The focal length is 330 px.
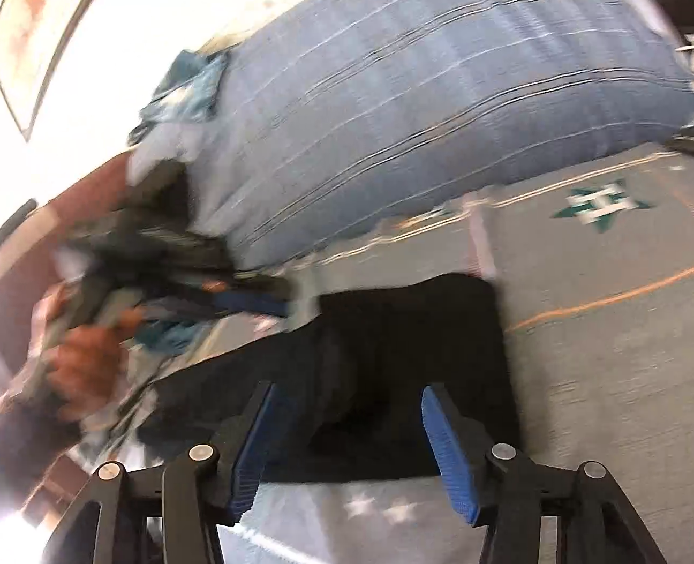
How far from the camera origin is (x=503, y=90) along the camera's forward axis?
35.7 cm

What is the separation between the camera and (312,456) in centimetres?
20.4

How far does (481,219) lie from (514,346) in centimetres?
17.7

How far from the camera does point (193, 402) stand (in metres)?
0.327

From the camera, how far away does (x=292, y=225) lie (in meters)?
0.570

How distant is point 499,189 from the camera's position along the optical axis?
15.35 inches

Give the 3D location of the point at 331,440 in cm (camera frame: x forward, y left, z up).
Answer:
(20.7, 1.0, -10.7)

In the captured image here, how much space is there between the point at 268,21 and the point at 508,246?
55.9 cm

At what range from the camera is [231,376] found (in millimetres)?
326

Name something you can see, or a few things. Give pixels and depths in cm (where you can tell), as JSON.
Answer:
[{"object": "blue pillow", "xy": [447, 95], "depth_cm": 39.4}, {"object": "pants", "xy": [409, 352]}]

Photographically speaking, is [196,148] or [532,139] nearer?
[532,139]

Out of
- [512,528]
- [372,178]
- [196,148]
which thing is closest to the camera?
[512,528]

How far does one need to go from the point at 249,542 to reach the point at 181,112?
728 millimetres

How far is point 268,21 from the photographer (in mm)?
452

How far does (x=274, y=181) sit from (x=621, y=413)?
563mm

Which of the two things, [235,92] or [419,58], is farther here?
[235,92]

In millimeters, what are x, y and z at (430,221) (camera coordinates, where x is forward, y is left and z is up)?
(412, -107, 78)

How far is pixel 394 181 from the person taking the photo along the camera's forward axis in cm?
47.9
